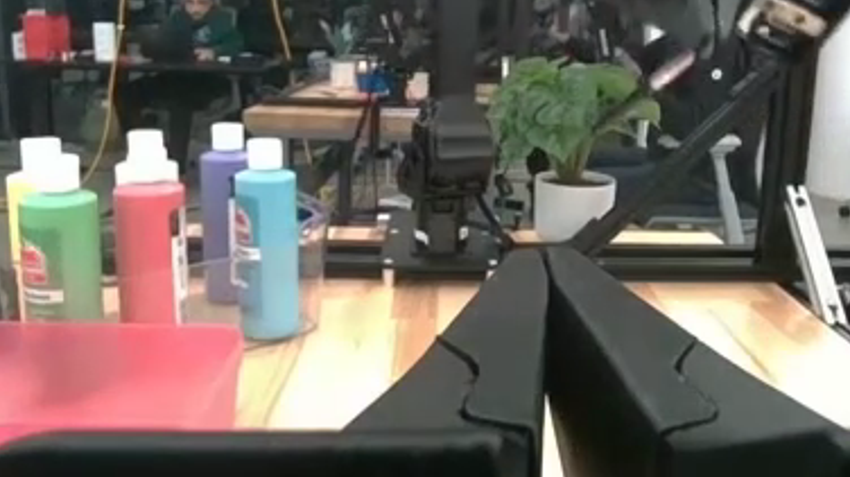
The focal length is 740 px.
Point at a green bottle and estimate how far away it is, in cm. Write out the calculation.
Pixel: (59, 267)
Endpoints: (54, 157), (62, 320)
Apparent size = sqrt((62 - 54)^2 + (320 - 157)^2) = 163 px
Real size: about 11.6 cm
Depth = focal length * real size / apparent size = 740 * 11.6 / 163 = 52.7 cm
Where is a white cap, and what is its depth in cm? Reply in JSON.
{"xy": [236, 136], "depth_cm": 67.1}
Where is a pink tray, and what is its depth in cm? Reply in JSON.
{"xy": [10, 380], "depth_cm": 49.3}
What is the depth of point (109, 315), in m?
0.545
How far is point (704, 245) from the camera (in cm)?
84.9
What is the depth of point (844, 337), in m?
0.663
